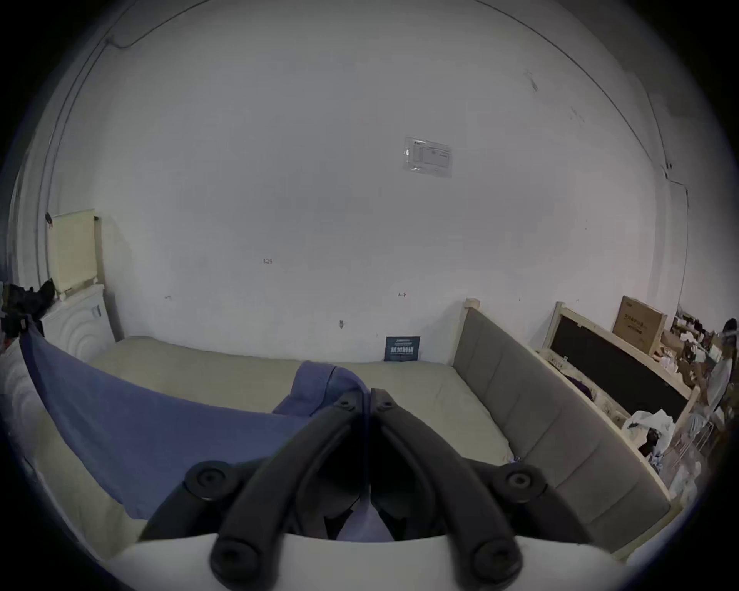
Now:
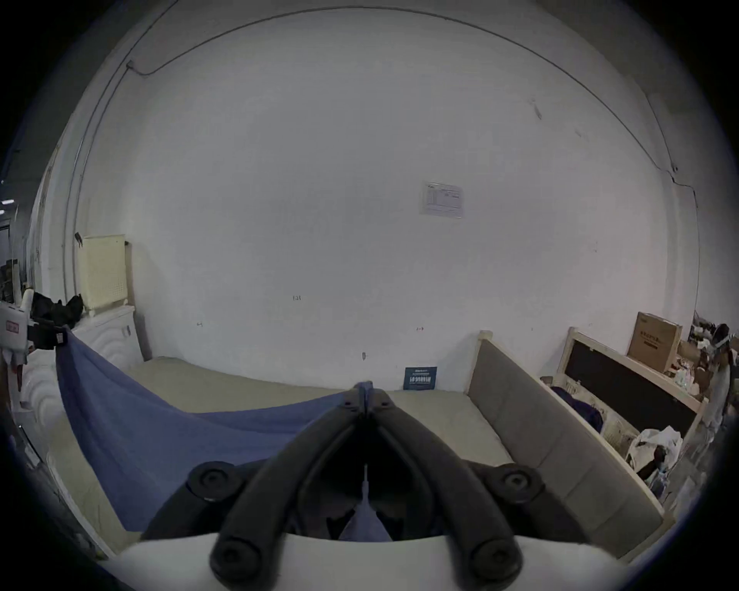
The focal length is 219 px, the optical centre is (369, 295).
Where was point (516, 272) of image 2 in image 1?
[505, 240]
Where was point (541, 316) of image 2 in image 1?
[529, 288]
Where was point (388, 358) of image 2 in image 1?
[368, 327]
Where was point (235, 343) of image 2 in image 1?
[205, 314]
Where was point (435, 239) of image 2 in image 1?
[419, 198]
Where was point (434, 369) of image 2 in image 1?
[417, 339]
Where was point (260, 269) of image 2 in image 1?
[228, 231]
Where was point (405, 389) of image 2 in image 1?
[386, 361]
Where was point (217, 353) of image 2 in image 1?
[187, 327]
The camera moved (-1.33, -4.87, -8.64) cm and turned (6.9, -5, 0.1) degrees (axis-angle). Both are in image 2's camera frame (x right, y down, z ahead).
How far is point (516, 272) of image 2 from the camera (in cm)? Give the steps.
Same point in image 1: (505, 240)
Lens distortion: too large to triangulate
Depth by eye ~ 102.6 cm
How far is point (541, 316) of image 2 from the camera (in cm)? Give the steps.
Same point in image 1: (529, 288)
Lens distortion: too large to triangulate
Depth by eye ~ 108.6 cm
